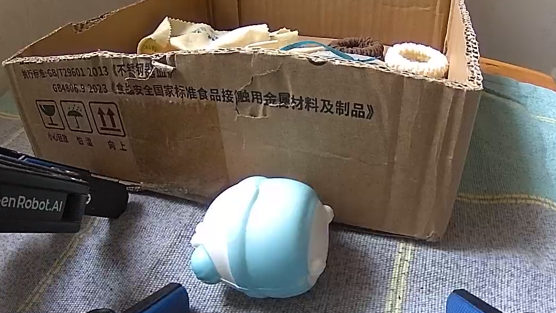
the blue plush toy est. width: 5.0 cm.
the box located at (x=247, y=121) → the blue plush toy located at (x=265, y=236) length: 5.2 cm.
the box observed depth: 15.8 cm.
